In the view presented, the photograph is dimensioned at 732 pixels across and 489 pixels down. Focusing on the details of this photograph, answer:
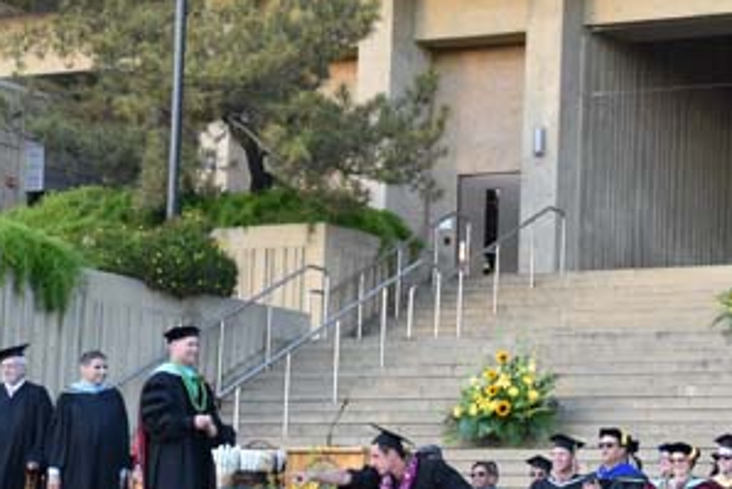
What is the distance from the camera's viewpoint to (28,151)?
1135 inches

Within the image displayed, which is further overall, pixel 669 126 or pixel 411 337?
pixel 669 126

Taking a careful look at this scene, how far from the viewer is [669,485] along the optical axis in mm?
16128

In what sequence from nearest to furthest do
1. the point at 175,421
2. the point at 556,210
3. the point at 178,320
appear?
the point at 175,421 < the point at 178,320 < the point at 556,210

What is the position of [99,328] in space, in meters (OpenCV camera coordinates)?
(-2.37, 0.74, 21.61)

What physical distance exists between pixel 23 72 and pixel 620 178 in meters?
7.51

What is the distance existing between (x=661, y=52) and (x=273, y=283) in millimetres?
8004

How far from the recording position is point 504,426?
21321 millimetres

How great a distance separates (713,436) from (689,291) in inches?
177

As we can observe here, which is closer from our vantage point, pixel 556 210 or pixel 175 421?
pixel 175 421

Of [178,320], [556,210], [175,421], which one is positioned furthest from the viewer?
[556,210]

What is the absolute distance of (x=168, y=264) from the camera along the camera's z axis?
74.5 feet

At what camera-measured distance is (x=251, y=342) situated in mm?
23905

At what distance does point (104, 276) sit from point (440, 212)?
937 cm

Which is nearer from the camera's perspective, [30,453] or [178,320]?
[30,453]

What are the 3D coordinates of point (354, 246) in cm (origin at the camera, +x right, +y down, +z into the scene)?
(-12, 3, 2591)

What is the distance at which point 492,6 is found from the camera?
3027 cm

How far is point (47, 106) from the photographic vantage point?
2661 cm

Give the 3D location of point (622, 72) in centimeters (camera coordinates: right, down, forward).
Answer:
(320, -214, 3023)

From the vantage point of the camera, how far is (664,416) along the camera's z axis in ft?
70.0

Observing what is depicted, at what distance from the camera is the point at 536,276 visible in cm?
2668

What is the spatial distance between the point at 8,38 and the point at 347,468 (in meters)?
11.7

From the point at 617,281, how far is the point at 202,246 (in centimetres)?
501
